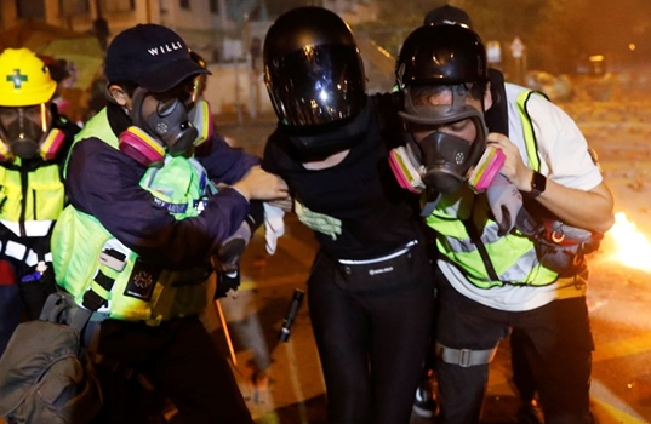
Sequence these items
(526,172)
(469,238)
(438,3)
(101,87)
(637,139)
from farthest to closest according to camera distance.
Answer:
(438,3)
(101,87)
(637,139)
(469,238)
(526,172)

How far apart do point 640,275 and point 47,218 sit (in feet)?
16.4

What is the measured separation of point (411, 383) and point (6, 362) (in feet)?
5.10

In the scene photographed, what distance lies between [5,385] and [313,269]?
134 centimetres

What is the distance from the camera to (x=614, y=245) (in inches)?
295

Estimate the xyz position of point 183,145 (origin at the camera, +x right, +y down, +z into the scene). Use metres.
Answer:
(-0.52, -0.24, 2.80)

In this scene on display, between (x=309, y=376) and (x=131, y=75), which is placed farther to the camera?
(x=309, y=376)

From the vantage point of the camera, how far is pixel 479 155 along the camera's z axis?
99.0 inches

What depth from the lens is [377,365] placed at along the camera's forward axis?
319cm

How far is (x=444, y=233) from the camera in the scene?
3098mm

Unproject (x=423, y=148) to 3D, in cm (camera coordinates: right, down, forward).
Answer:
(33, -22, 262)

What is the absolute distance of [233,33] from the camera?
1450 inches

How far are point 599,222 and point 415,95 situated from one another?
31.2 inches

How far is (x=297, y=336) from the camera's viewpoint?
18.8 feet

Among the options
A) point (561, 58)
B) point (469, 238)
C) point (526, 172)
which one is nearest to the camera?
point (526, 172)

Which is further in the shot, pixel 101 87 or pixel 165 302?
pixel 101 87

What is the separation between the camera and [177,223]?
2.75 meters

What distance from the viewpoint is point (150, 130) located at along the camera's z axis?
2773 mm

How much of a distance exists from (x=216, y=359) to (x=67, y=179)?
913mm

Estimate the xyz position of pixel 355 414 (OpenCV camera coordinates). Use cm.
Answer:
(12, 83, 317)

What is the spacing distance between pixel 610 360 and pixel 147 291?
3358mm

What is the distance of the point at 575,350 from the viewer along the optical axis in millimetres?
2980

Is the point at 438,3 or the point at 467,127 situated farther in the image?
the point at 438,3
